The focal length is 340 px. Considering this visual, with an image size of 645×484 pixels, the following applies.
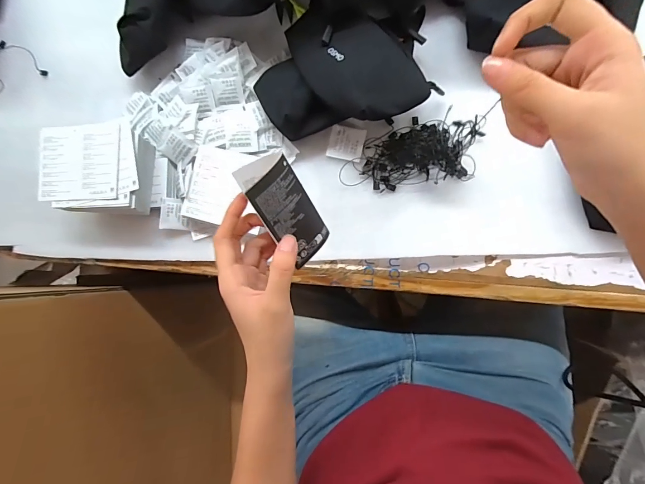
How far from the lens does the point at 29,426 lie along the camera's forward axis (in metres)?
0.353

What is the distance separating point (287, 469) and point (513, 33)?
0.368 metres

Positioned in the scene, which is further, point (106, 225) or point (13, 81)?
point (13, 81)

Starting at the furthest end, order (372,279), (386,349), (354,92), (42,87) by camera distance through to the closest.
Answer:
(42,87) > (386,349) > (372,279) > (354,92)

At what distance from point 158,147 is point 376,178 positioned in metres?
0.285

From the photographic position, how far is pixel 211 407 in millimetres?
600

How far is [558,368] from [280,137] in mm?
450

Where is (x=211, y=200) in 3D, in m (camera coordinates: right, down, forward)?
(-0.137, -0.052, 0.423)

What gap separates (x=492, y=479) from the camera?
0.919ft

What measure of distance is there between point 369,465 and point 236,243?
0.789ft

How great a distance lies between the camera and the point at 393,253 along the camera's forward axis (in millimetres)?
400

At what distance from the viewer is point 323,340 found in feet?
1.516

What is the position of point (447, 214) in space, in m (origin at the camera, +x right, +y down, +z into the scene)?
(0.144, -0.031, 0.391)

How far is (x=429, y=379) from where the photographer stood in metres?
0.408

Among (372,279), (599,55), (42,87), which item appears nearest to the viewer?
(599,55)

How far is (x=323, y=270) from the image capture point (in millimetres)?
412

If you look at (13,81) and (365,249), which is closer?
(365,249)

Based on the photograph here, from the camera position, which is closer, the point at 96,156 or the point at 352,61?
the point at 352,61

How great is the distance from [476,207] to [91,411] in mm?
526

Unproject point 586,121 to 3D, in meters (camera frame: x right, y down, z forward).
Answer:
(0.141, -0.064, 0.182)

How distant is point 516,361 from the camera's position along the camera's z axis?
41.7cm

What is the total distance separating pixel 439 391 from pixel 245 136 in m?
0.384

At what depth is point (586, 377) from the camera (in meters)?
0.582
